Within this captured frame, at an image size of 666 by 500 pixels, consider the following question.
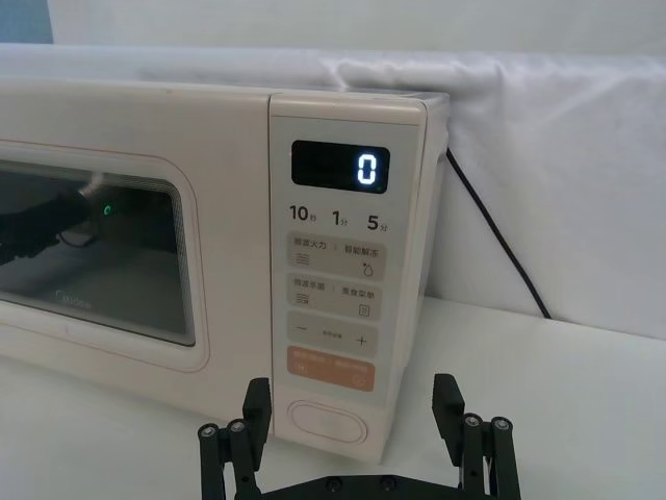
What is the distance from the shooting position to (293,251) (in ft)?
0.795

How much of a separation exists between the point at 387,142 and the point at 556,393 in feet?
1.058

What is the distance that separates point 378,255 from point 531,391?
0.264 m

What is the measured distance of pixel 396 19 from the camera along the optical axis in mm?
551

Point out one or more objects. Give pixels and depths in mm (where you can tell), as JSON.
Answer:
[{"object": "wide pill-shaped button", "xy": [328, 420], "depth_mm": 283}, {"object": "black power cable", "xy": [503, 244]}]

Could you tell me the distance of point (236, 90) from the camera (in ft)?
0.751

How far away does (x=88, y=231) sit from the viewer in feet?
0.966

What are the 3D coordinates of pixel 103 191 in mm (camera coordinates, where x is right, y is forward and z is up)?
(-154, 274, 41)

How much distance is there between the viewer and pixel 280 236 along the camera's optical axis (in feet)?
0.792

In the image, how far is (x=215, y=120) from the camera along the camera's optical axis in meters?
0.227

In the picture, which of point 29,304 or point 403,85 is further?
point 403,85

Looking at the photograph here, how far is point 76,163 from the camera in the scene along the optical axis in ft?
0.881

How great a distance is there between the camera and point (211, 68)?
53.9cm

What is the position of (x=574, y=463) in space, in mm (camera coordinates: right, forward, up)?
(189, 316, -164)

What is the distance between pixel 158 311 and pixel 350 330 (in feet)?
0.488

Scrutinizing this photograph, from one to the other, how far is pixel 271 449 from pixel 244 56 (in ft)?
1.486

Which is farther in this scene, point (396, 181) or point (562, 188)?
point (562, 188)

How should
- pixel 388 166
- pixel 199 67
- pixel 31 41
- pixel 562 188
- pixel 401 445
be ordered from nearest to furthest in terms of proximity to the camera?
pixel 388 166 → pixel 401 445 → pixel 562 188 → pixel 199 67 → pixel 31 41
